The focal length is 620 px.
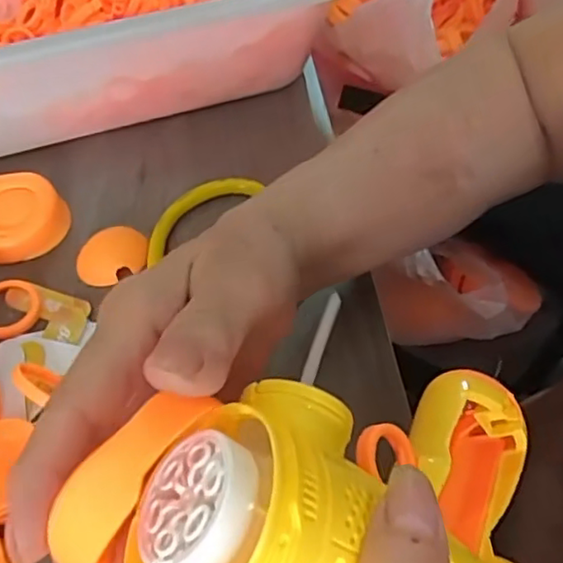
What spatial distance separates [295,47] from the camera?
401 mm

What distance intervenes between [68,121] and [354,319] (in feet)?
0.717

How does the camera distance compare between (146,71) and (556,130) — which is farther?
(146,71)

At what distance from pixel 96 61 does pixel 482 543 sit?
29.3 centimetres

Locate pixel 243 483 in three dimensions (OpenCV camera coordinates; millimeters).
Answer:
(-9, 47, 144)

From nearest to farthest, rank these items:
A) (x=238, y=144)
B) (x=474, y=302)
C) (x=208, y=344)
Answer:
(x=208, y=344), (x=238, y=144), (x=474, y=302)

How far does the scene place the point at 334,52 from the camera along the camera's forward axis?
25.86 inches

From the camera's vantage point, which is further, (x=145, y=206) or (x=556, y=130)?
(x=145, y=206)

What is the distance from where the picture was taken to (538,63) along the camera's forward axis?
11.86 inches

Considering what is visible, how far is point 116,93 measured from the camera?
0.376 meters

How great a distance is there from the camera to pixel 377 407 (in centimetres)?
31.2

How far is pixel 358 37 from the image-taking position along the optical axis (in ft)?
2.007

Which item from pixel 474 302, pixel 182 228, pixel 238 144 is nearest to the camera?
pixel 182 228

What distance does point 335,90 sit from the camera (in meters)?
0.713

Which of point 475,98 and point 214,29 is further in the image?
point 214,29

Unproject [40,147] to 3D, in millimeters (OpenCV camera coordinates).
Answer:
(-158, -88, 396)

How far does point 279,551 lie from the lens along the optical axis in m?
0.132

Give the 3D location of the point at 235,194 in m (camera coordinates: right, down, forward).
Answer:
(-0.028, -0.052, 0.373)

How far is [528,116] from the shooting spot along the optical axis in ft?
0.979

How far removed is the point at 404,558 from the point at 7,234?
0.921 feet

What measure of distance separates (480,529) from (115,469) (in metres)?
0.140

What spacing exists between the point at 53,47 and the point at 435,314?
1.211 feet
